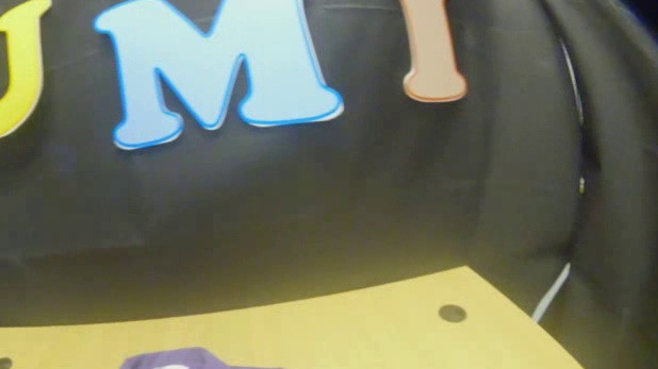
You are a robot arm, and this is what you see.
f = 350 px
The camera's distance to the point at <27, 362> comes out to 13.5 inches.
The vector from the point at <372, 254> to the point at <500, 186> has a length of 13.1 inches.
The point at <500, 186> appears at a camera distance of 26.6 inches.
